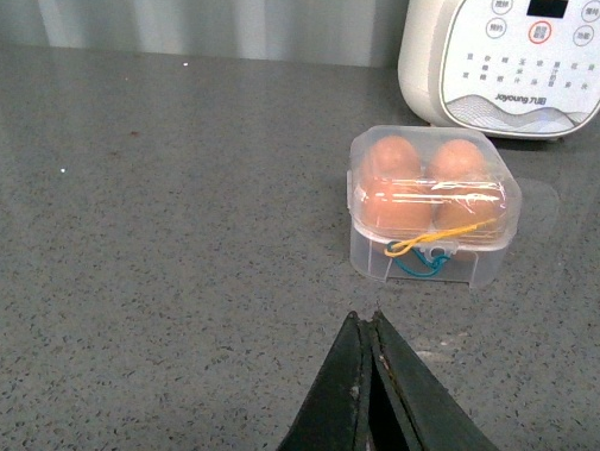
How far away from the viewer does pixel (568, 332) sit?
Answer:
Close to 0.261 metres.
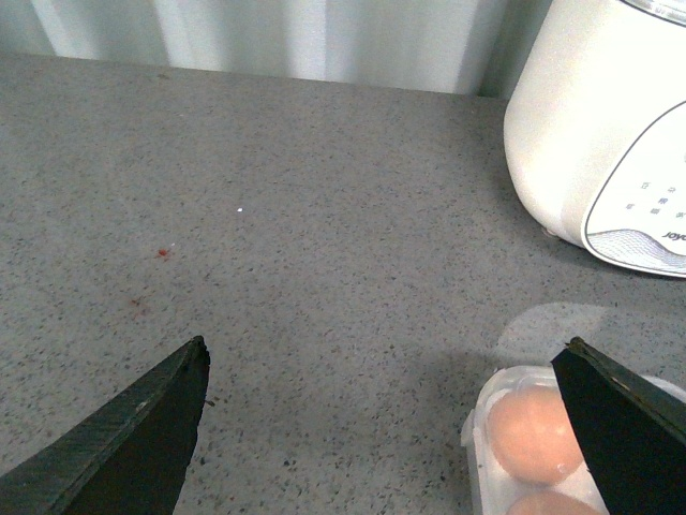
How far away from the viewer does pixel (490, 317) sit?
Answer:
Close to 0.291 metres.
